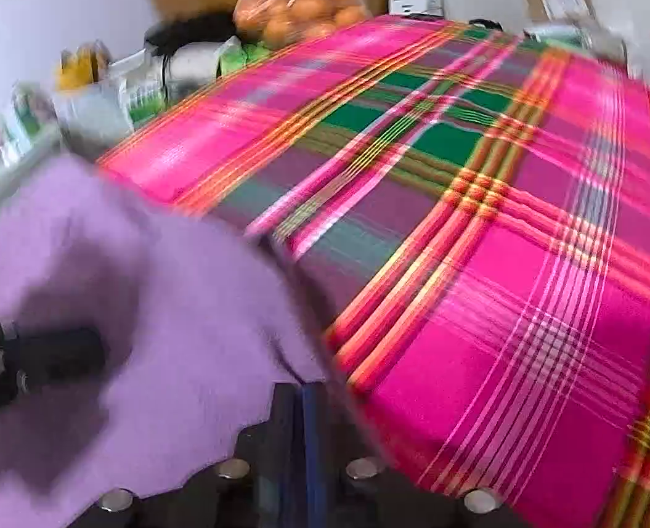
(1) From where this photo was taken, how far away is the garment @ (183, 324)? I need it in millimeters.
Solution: 151 mm.
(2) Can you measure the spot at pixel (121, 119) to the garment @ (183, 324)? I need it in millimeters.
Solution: 787 mm.
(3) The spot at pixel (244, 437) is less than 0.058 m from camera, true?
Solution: Nope.
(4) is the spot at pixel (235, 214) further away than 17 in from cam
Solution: Nope.
